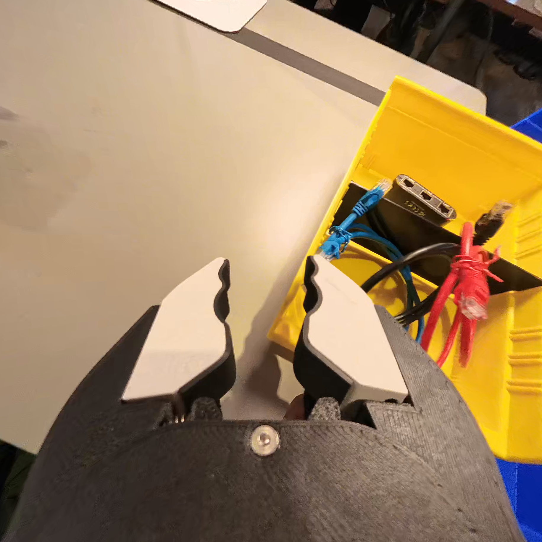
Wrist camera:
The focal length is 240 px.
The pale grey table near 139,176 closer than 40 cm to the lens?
Yes
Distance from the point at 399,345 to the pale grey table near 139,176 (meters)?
0.309 m
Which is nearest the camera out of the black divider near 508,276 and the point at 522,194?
The black divider near 508,276 is the nearer one.
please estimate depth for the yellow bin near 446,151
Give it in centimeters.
Somewhere near 28.5 cm.
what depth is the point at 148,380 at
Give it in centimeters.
About 6.5 cm.
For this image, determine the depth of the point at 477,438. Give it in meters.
Close to 0.053 m.
